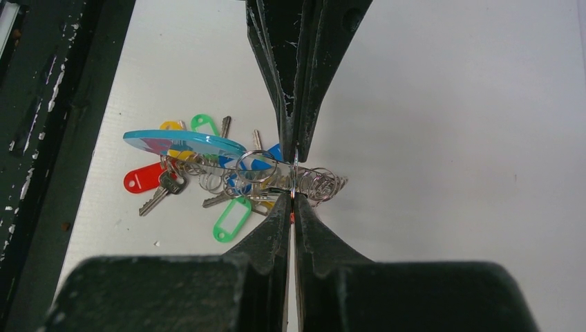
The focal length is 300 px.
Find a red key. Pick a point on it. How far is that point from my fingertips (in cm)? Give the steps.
Where the fingertips would meet: at (291, 200), depth: about 14.9 cm
Red key: at (141, 179), depth: about 27.9 cm
Forward = object depth - fingertip depth = 27.9 - 14.9 = 13.0 cm
Right of the fingertips: about -14.4 cm
Down from the fingertips: about -0.5 cm
Distance = sqrt(forward^2 + right^2 + down^2) = sqrt(13.0^2 + (-14.4)^2 + (-0.5)^2) = 19.4 cm
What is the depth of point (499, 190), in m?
0.415
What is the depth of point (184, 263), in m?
0.034
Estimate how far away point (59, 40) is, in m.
0.279
